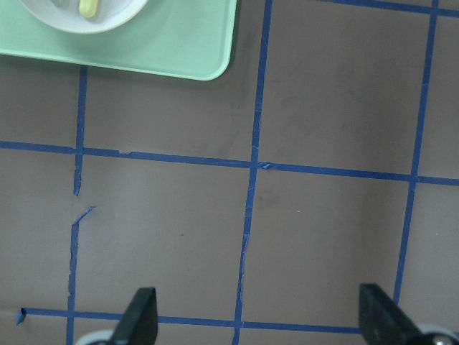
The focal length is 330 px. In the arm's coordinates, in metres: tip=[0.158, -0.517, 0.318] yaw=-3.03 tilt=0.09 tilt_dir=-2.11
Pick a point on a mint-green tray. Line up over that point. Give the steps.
Mint-green tray: at (181, 39)
Spot straight below the gripper: (229, 208)
Offset right in the image ≈ -0.061 m
Offset up in the image ≈ 0.232 m
Image right, in the arm's axes = (cos(yaw), sin(yaw)) = (cos(-3.03), sin(-3.03)) = (-0.994, -0.111)
Image up, in the arm's axes = (-sin(yaw), cos(yaw)) = (0.111, -0.994)
Move = offset right × image right + offset up × image up = -0.061 × (-0.994, -0.111) + 0.232 × (0.111, -0.994) = (0.086, -0.224) m
New position = tip + move = (0.158, -0.517) + (0.086, -0.224) = (0.244, -0.741) m
Length of the move = √(0.086² + (-0.224)²) = 0.240 m
Lined up to begin with (within 0.02 m)? 0.240 ≥ 0.02, so no
